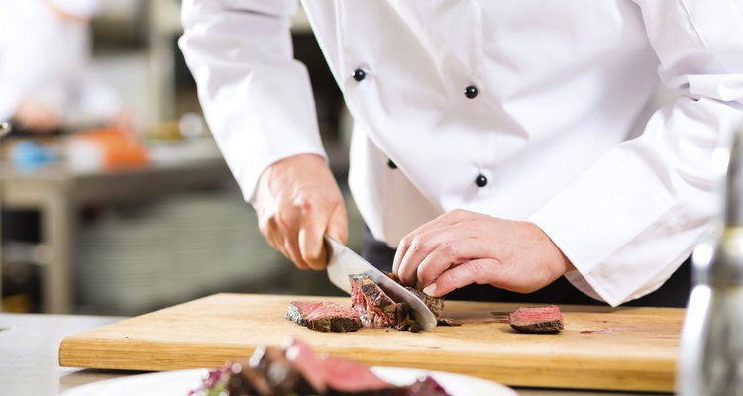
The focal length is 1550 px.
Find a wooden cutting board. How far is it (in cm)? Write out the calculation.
Pixel: (441, 348)
Endpoints: (64, 339), (674, 348)
Apparent size = sqrt((674 - 64)^2 + (348 - 339)^2) = 610 px
Real size: about 54.5 cm
Distance = focal length * real size / apparent size = 1550 * 54.5 / 610 = 138.5 cm
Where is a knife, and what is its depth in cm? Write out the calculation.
Pixel: (361, 266)
Endpoints: (325, 246), (435, 320)
Apparent size = sqrt((435 - 325)^2 + (320 - 246)^2) = 133 px
Real size: about 13.5 cm
Distance = focal length * real size / apparent size = 1550 * 13.5 / 133 = 157.3 cm
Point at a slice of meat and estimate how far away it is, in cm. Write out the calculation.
Pixel: (324, 316)
Endpoints: (286, 310), (361, 322)
Apparent size = sqrt((361 - 286)^2 + (322 - 310)^2) = 76 px
Real size: about 7.1 cm
Distance = focal length * real size / apparent size = 1550 * 7.1 / 76 = 144.8 cm
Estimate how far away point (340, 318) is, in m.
1.429
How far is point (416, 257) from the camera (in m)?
1.469
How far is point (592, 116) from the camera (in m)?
1.615
